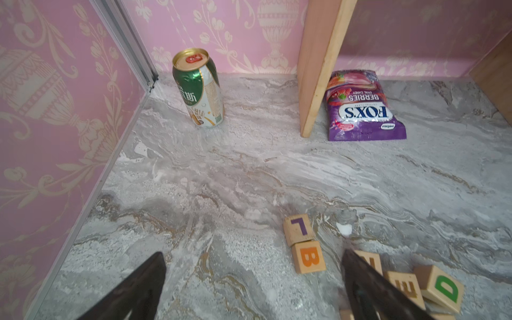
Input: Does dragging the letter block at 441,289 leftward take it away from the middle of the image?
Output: no
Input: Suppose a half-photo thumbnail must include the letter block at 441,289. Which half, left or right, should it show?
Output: right
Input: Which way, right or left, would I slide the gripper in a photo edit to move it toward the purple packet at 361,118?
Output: right
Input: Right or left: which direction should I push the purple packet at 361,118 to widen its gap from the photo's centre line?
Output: right
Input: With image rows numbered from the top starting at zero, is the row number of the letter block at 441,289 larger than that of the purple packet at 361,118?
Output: yes
